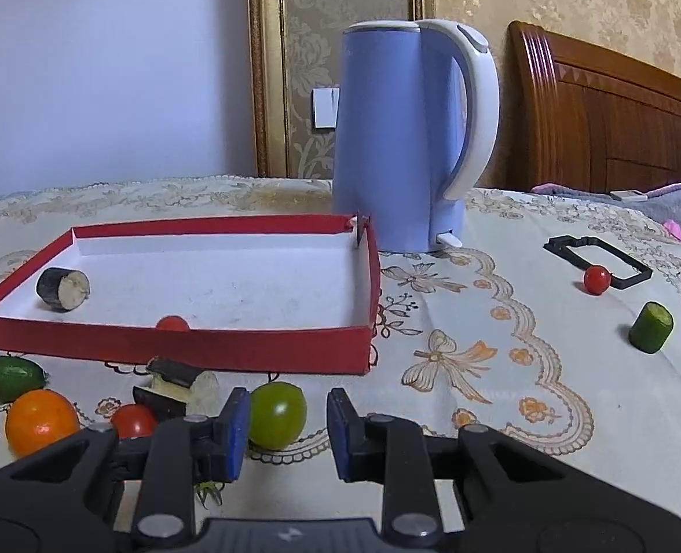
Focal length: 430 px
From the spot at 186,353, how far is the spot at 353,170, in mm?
259 mm.

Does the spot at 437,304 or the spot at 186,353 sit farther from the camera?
The spot at 437,304.

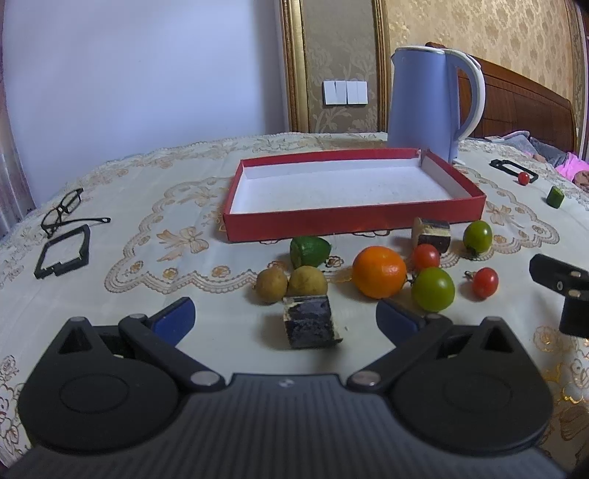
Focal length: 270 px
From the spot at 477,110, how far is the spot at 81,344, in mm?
558 mm.

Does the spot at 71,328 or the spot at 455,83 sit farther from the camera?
The spot at 455,83.

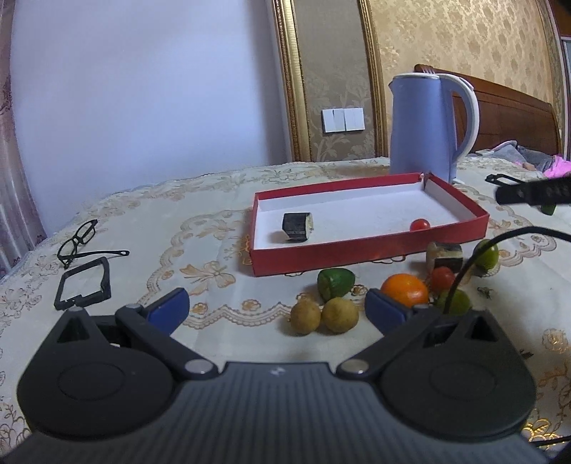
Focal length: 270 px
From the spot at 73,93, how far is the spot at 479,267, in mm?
1340 mm.

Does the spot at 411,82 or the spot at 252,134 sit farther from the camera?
The spot at 252,134.

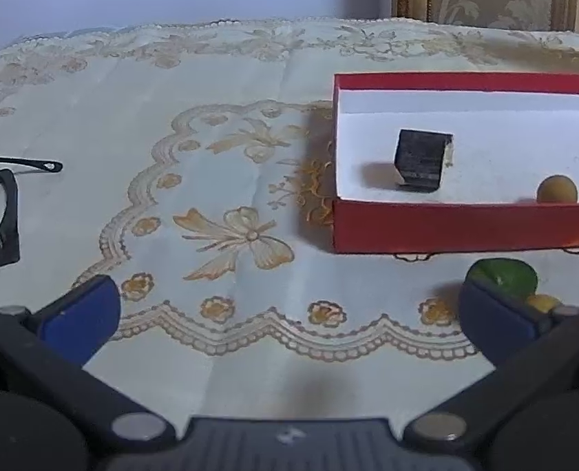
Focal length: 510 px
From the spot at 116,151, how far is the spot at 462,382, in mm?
303 mm.

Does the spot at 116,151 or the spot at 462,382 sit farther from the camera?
The spot at 116,151.

